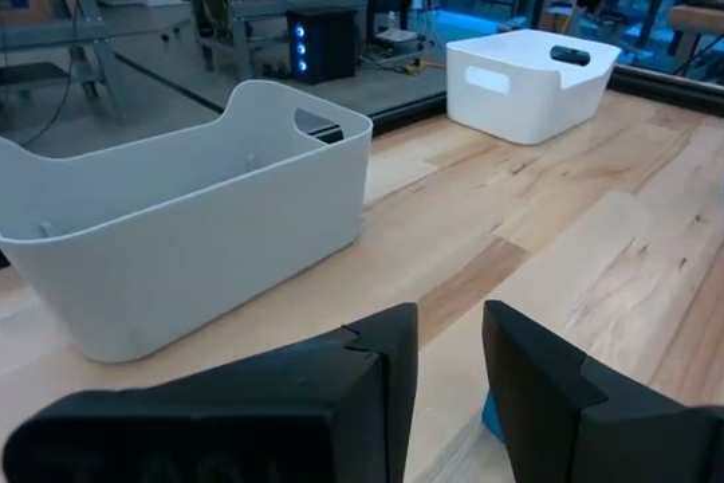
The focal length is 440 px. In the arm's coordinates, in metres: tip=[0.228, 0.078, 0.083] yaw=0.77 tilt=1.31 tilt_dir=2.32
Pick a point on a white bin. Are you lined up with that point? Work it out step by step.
White bin: pixel (150, 228)
Going straight down, the gripper lands: below the image
Offset right in the image ≈ -0.118 m
Offset up in the image ≈ 0.077 m
Image right, in the arm's axes = (cos(yaw), sin(yaw)) = (cos(0.77), sin(0.77)) = (0.718, 0.696)
Image up, in the arm's axes = (-sin(yaw), cos(yaw)) = (-0.696, 0.718)
Move = offset right × image right + offset up × image up = -0.118 × (0.718, 0.696) + 0.077 × (-0.696, 0.718) = (-0.138, -0.027) m
New position = tip + move = (0.228, 0.078) + (-0.138, -0.027) = (0.090, 0.051) m
Distance to move = √((-0.138)² + (-0.027)²) = 0.141 m
Lined up (within 0.02 m)? 0.141 ≥ 0.02, so no
